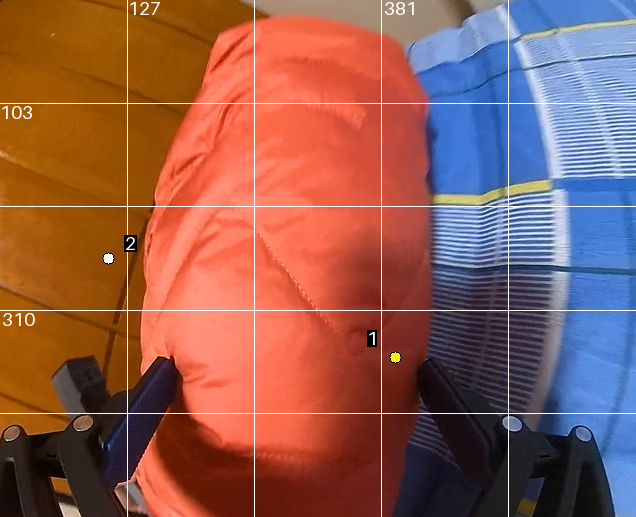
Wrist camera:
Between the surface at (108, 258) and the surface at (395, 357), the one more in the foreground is the surface at (395, 357).
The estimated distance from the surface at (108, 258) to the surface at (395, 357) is 98.5 cm.
